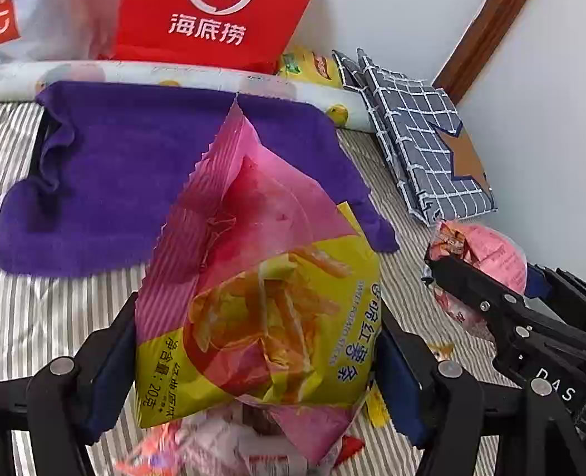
| the spot at pixel <25, 82> camera range | 10 inches |
| 3D distance between the spot at pixel <378, 406> and the spot at pixel <516, 47> | 29 inches |
| the spot at pixel <193, 64> depth from viewpoint | 15 inches |
